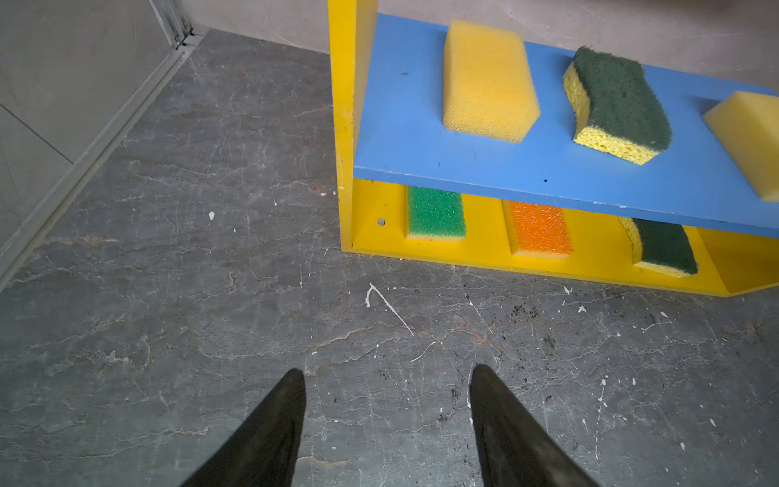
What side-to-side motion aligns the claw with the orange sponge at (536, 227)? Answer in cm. Right: 18.4 cm.
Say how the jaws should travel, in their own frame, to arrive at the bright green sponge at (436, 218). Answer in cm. Right: 5.9 cm, down: 4.3 cm and forward: 22.9 cm.
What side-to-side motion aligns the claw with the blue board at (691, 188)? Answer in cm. Right: 26.0 cm.
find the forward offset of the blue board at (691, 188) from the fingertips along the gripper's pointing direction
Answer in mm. About 158 mm.
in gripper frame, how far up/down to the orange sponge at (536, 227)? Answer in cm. Down: 5.7 cm.
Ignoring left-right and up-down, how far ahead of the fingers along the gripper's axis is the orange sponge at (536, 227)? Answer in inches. About 9.3 in.
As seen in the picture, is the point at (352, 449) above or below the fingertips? Below.
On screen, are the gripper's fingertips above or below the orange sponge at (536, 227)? Below.
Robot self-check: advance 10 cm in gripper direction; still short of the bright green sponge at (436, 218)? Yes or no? Yes.
